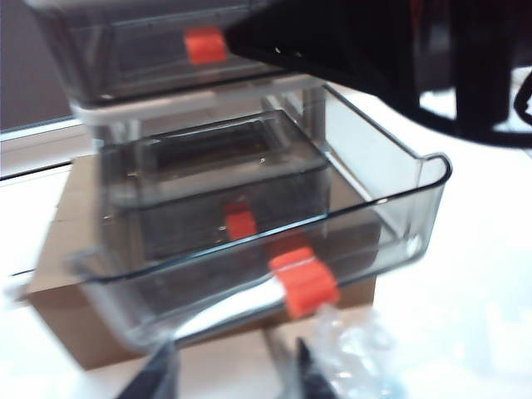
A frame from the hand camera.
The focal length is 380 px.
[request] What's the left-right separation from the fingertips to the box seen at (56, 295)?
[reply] 13.2 centimeters to the left
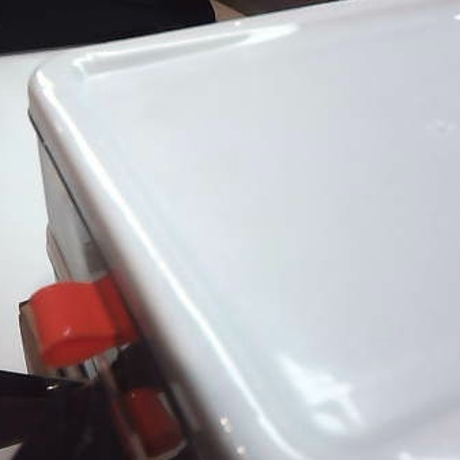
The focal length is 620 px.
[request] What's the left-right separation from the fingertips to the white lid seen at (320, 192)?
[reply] 4.4 centimeters to the right
